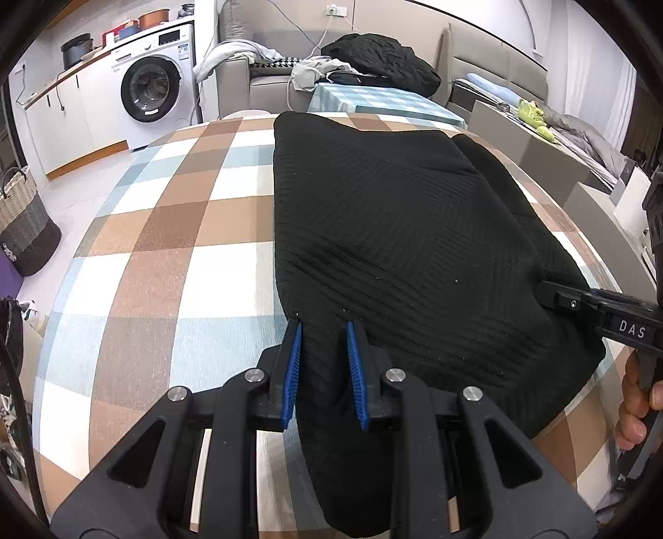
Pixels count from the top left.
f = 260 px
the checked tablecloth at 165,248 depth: 0.193 metres.
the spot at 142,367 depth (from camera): 0.123 metres.
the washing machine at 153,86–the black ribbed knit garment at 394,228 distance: 2.123 metres.
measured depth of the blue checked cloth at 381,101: 0.986 metres.
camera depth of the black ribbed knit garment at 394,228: 0.194 metres.
